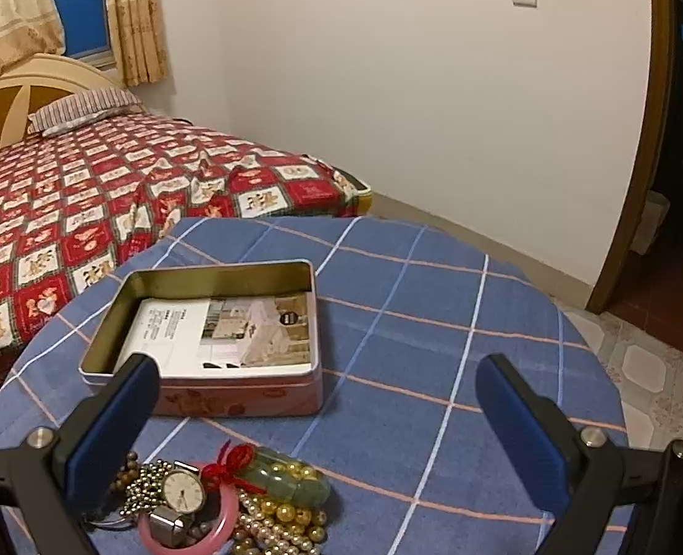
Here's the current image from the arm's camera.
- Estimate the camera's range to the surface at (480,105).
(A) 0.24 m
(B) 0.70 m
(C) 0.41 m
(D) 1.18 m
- D
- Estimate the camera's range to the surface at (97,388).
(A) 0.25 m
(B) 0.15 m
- A
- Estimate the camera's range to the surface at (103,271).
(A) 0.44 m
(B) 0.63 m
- A
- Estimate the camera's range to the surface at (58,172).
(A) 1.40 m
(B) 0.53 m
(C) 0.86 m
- C
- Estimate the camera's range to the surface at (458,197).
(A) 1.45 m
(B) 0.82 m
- A
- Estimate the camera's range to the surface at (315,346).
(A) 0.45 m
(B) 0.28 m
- B
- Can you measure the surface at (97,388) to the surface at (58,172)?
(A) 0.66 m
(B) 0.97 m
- B
